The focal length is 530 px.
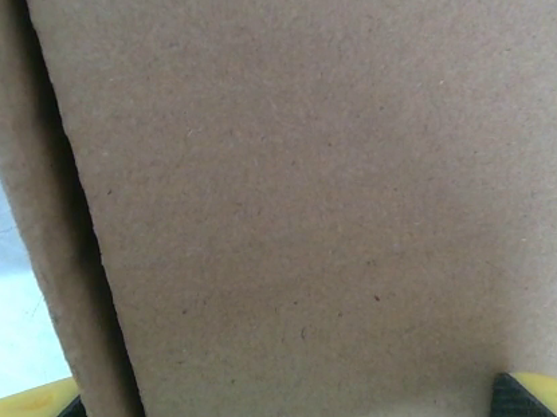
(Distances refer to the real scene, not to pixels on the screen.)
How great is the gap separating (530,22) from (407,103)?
0.020m

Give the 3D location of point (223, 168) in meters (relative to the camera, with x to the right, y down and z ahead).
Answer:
(-0.007, -0.005, 0.066)

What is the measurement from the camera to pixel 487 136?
7.2cm

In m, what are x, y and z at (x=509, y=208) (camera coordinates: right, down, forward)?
(0.034, 0.000, 0.077)

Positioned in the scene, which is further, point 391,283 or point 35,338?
point 35,338

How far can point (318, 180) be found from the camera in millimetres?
69

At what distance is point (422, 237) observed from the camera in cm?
7.6

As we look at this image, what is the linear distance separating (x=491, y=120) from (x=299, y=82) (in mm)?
28

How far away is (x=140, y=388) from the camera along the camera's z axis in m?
0.075

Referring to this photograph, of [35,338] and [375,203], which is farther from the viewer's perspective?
[35,338]

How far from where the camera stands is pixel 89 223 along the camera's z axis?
2.79 inches

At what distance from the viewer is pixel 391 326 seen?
3.13 inches

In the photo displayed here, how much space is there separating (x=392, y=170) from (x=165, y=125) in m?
0.030

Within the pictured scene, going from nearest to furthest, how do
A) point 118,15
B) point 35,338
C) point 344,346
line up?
point 118,15 < point 344,346 < point 35,338

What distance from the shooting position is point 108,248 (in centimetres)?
6.7

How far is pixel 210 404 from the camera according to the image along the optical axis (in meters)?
0.078

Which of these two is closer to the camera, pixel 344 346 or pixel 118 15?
pixel 118 15

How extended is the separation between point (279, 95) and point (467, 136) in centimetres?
2.7

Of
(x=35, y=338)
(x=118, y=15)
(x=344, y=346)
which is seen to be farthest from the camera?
(x=35, y=338)

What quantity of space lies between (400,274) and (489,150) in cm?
2.2

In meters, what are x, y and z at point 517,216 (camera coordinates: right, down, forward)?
(0.036, 0.001, 0.078)

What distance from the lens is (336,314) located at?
0.252ft

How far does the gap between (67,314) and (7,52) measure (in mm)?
32
